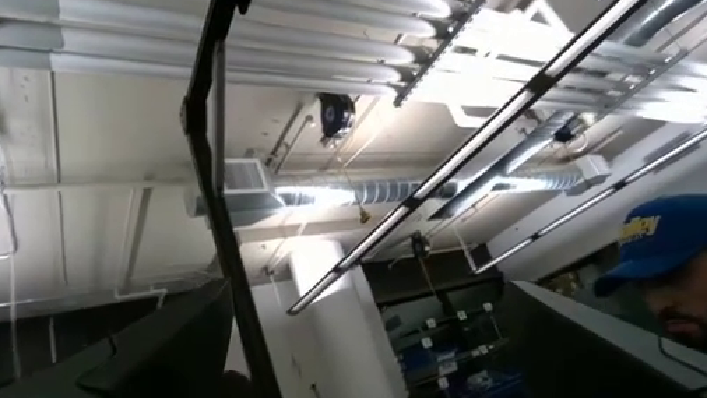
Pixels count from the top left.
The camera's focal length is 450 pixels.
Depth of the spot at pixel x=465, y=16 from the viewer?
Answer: 236cm.
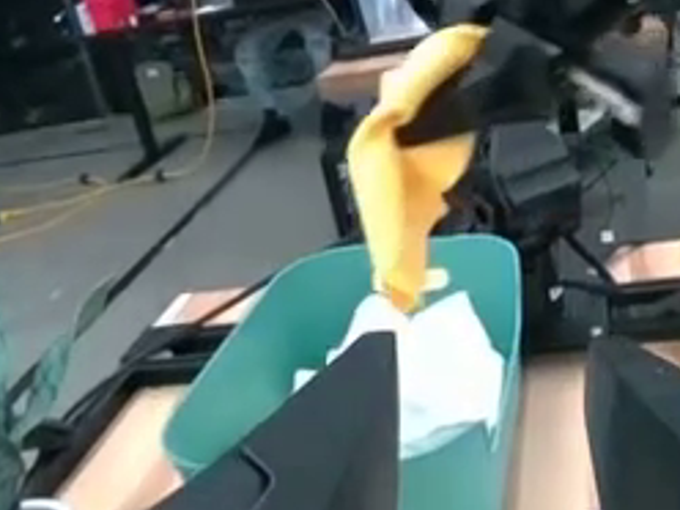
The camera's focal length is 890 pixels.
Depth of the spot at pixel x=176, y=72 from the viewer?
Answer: 473cm.
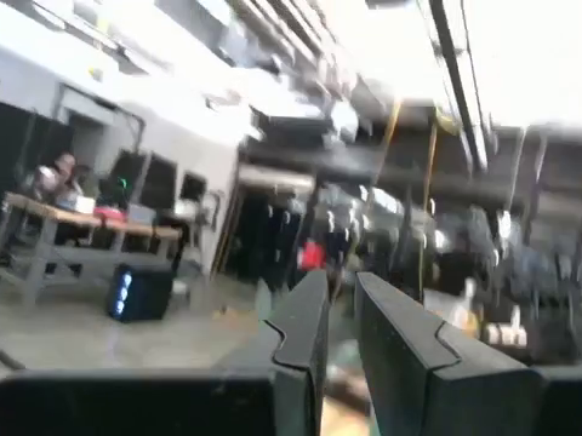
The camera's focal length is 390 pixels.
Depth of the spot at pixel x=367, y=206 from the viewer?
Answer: 476cm.
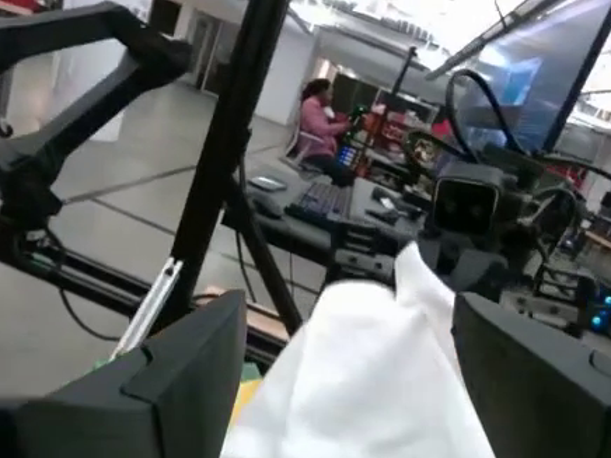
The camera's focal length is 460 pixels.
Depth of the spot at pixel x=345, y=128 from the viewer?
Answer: 437cm.
